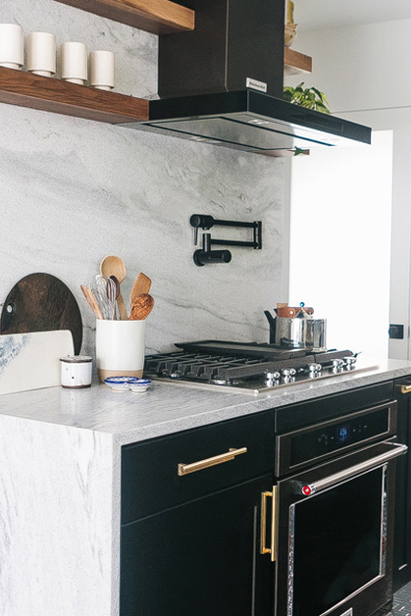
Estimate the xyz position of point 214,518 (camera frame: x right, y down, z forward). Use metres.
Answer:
(0.02, 0.50, 2.04)

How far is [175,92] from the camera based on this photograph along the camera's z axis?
2.74 meters

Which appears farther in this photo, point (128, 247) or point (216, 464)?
point (128, 247)

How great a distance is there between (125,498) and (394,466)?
136cm

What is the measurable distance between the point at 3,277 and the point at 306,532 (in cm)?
108

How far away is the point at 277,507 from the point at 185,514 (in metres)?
0.38

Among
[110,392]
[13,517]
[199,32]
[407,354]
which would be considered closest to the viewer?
[13,517]

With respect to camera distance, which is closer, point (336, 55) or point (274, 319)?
point (274, 319)

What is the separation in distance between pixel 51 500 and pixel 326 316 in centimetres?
299

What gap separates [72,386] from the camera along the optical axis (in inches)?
89.8

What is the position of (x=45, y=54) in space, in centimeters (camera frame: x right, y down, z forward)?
(-40, -64, 222)

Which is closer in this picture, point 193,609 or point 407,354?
point 193,609

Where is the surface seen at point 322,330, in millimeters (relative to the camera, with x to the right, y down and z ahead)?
(408, 77, 2980)

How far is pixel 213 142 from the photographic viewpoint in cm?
300

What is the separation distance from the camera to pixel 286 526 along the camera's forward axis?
2.29 metres

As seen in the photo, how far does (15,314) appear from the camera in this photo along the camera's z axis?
89.7 inches

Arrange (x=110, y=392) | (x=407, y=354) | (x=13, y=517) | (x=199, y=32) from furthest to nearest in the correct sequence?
(x=407, y=354) > (x=199, y=32) > (x=110, y=392) > (x=13, y=517)

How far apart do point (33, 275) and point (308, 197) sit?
254 centimetres

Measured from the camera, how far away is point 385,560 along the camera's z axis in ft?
9.29

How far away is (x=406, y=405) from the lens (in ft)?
9.80

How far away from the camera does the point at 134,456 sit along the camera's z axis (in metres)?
1.78

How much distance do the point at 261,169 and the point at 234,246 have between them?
0.38 meters

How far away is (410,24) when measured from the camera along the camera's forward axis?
416 cm
